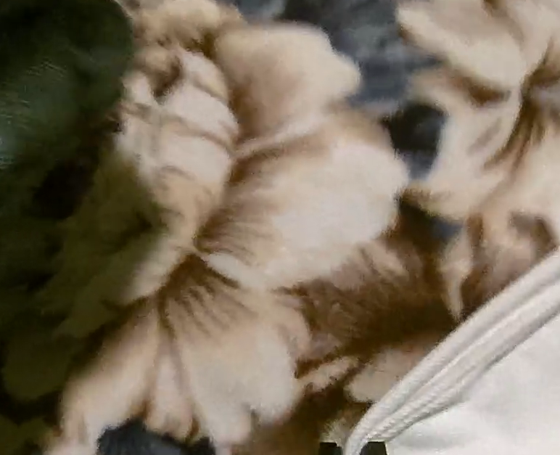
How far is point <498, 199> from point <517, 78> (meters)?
0.065 m

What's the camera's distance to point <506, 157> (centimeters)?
16.0 cm

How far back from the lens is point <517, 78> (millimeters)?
172 mm

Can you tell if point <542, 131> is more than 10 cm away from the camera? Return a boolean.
True

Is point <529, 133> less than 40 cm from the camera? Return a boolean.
True

